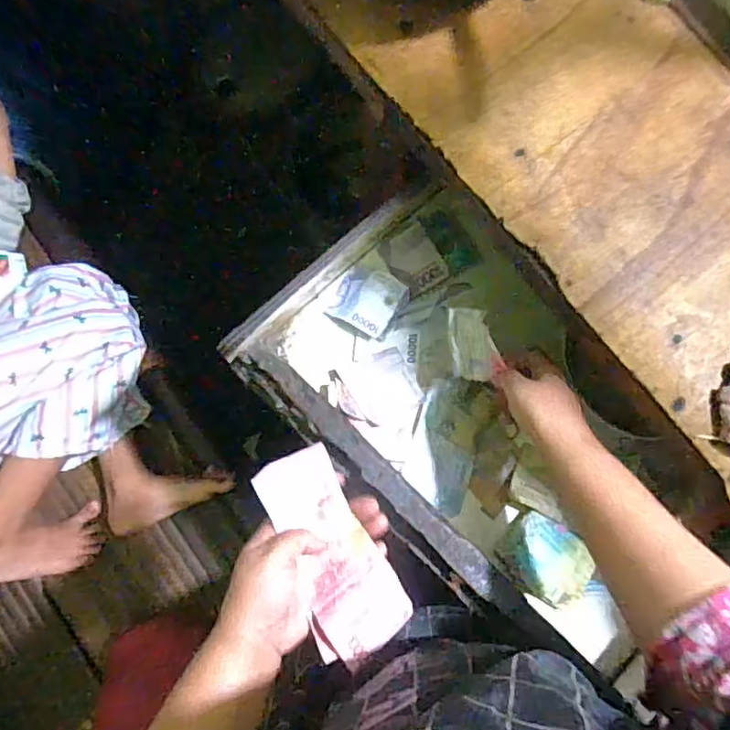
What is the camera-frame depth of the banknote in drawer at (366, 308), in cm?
58.8
